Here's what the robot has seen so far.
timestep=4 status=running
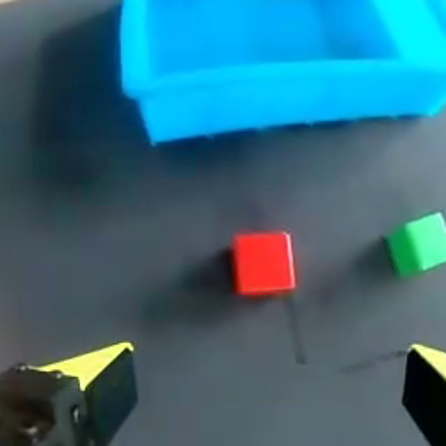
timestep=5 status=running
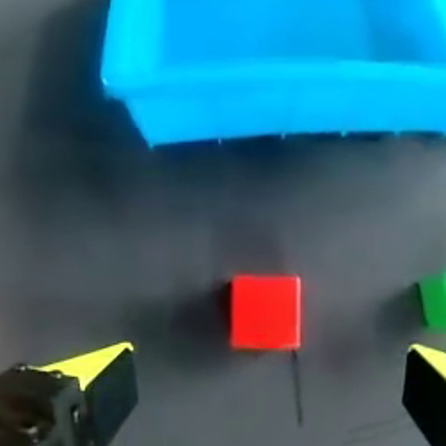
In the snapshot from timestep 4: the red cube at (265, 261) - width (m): 0.033
